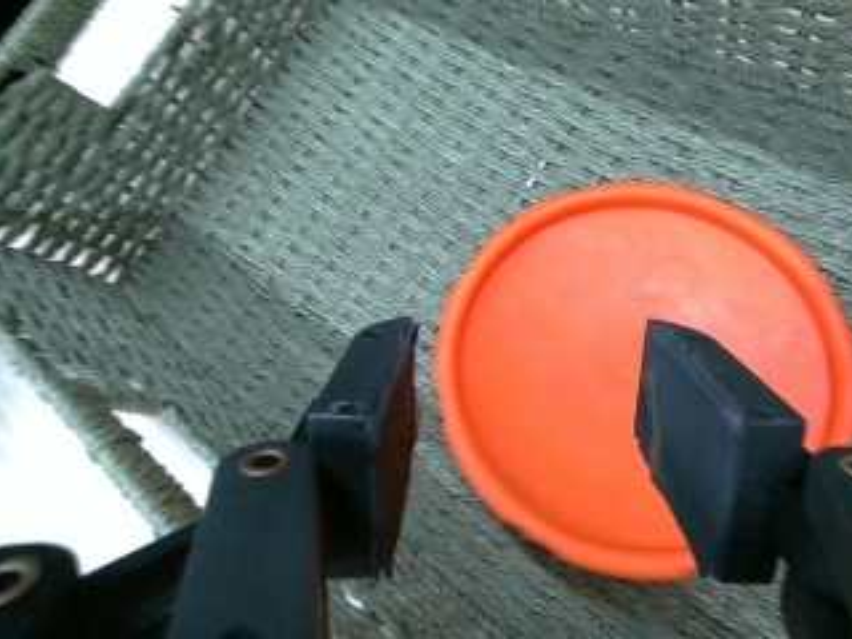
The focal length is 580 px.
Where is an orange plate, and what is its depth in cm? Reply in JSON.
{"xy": [629, 251], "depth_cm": 23.2}
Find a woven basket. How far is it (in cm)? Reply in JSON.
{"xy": [174, 232], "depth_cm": 33.9}
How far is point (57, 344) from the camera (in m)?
0.214
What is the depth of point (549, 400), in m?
0.228
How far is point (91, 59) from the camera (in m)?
0.431
